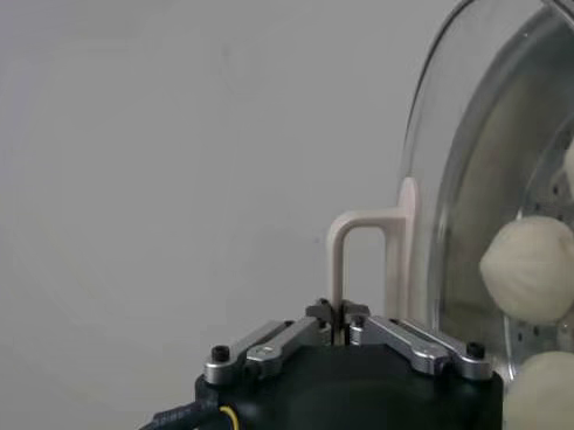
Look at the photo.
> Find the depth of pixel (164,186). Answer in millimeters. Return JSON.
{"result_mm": 516}
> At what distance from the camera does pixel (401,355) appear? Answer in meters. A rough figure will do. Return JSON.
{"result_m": 0.17}
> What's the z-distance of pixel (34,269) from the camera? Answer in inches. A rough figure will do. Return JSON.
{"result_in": 22}
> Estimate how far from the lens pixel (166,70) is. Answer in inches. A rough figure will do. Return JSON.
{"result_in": 19}
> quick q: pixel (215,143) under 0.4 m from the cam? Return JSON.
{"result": false}
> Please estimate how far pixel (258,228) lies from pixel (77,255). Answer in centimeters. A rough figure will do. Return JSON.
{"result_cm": 26}
